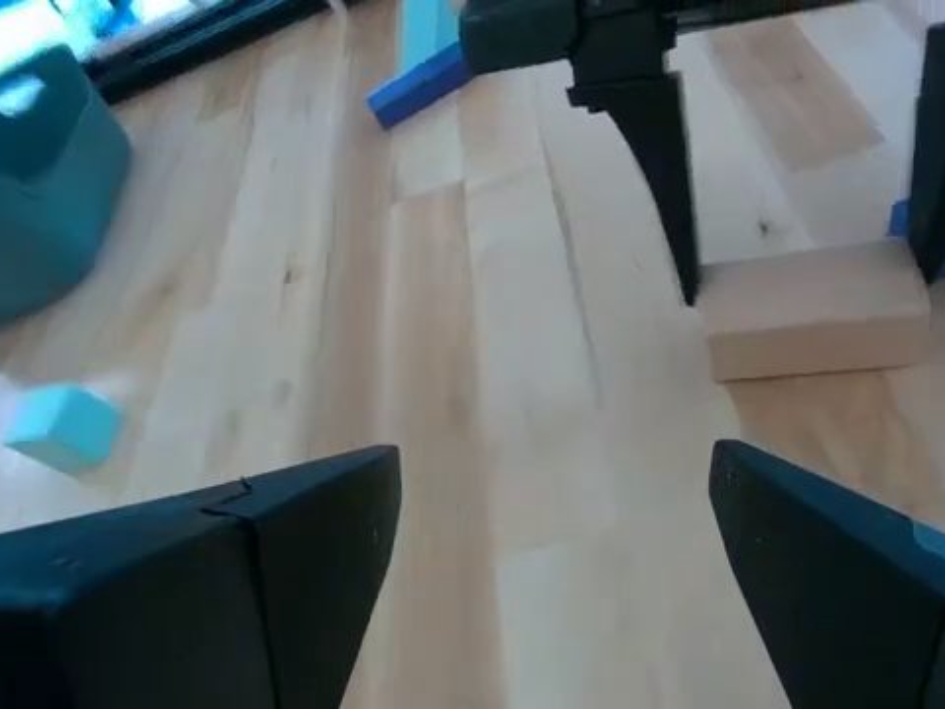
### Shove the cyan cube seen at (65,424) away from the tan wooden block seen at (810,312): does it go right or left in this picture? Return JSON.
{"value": "left"}

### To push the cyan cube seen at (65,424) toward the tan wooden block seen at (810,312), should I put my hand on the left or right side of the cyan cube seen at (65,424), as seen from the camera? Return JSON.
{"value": "left"}

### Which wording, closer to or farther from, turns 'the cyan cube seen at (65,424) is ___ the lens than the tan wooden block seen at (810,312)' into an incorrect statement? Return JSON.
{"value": "closer to"}

